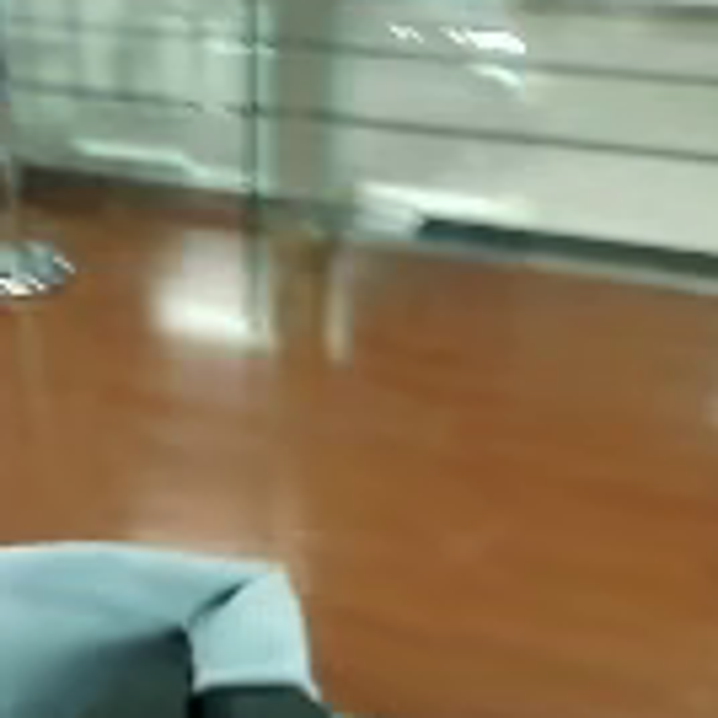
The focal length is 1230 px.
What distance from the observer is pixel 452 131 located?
2676 millimetres

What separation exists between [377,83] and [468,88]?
0.196 meters

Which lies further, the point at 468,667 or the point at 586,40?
the point at 586,40

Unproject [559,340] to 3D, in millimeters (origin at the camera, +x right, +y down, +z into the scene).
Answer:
(358, -32, 2296)

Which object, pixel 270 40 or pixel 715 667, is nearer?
pixel 715 667

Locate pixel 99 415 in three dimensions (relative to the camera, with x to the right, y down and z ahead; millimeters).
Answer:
(-443, 95, 2067)

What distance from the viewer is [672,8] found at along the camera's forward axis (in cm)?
240.8

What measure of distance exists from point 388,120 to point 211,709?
261.7 centimetres

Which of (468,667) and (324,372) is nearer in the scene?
(468,667)

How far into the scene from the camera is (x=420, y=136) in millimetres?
2707

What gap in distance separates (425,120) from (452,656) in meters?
1.401

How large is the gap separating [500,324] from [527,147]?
0.485 m

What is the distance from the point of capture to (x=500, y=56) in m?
2.559

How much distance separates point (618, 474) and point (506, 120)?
951 millimetres

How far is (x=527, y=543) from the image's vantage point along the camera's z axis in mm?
1804

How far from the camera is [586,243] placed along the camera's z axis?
2649 mm

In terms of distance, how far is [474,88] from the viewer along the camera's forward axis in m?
2.610

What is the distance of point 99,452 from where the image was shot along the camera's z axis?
77.74 inches

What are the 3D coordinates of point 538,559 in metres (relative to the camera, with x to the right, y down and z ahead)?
(0.252, 0.286, 1.777)

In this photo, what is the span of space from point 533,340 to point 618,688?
85.0 cm

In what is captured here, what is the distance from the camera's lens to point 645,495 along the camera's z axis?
1913 millimetres
